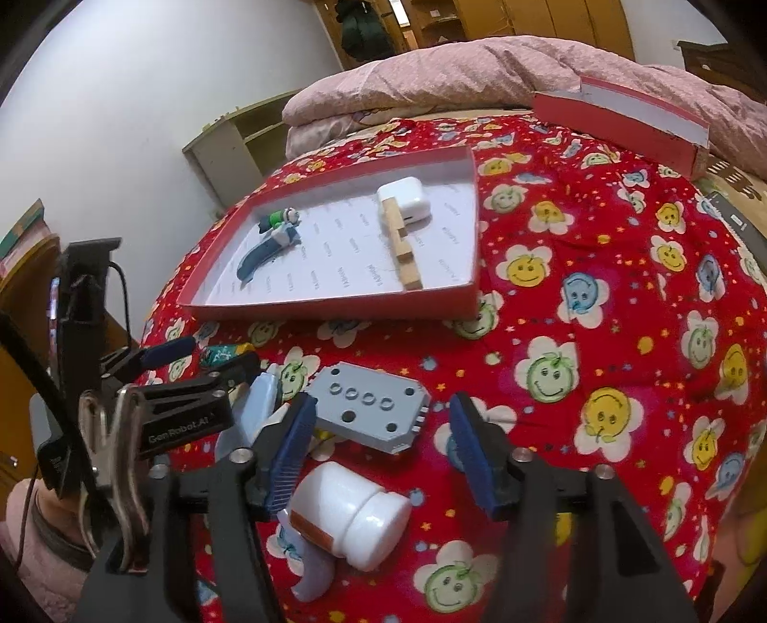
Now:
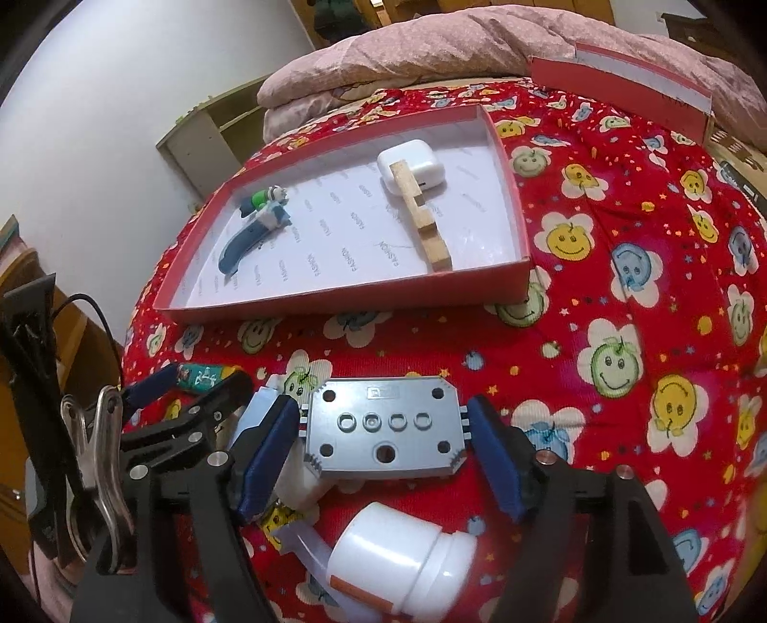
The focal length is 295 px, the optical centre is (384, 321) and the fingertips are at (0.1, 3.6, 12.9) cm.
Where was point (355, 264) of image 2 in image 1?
[347, 281]
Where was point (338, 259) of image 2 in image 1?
[334, 276]
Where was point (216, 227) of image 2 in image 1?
[236, 239]
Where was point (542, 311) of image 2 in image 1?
[491, 328]
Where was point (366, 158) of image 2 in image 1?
[368, 190]
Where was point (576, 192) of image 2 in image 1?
[541, 227]
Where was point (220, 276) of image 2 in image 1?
[237, 282]
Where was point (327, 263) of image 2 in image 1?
[325, 279]
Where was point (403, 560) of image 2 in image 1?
[345, 505]
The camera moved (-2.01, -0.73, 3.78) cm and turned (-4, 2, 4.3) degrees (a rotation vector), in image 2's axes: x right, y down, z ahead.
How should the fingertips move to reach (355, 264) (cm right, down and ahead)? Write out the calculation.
Match in image 1: (347, 281)
Lens distortion: small
Without the rotation = (347, 281) rotated by (4, -2, -4.3) degrees = (332, 263)
Parallax in x = 332 - 355 = -23 px
Pixels from centre = 332 - 384 = -52 px
Depth = (focal length * move right - pixels from centre * move ahead) / parallax = (295 * (-2.01) - (-52) * 3.78) / (-23) = (-592.95 - (-196.56)) / (-23) = -396.39 / (-23) = 17.2 cm
Right of the camera = (x - centre x) * depth / focal length = (355 - 384) * 17.2 / 295 = -1.7 cm
Down from the camera = (y - centre y) * depth / focal length = (264 - 321) * 17.2 / 295 = -3.3 cm
Offset = (right, down, depth) - fingertips = (-1.7, -3.3, 17.2) - (0.1, 3.6, 12.9) = (-1.8, -6.9, 4.3) cm
Between the fingers? no
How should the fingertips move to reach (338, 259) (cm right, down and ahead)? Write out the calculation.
Match in image 1: (334, 276)
Lens distortion: small
Without the rotation = (334, 276) rotated by (4, -2, -4.3) degrees = (319, 259)
Parallax in x = 319 - 338 = -19 px
Pixels from centre = 319 - 384 = -65 px
Depth = (focal length * move right - pixels from centre * move ahead) / parallax = (295 * (-2.01) - (-65) * 3.78) / (-19) = (-592.95 - (-245.7)) / (-19) = -347.25 / (-19) = 18.3 cm
Right of the camera: about -3.0 cm
Down from the camera: about -3.9 cm
Offset = (right, down, depth) - fingertips = (-3.0, -3.9, 18.3) - (0.1, 3.6, 12.9) = (-3.1, -7.5, 5.4) cm
Between the fingers? no
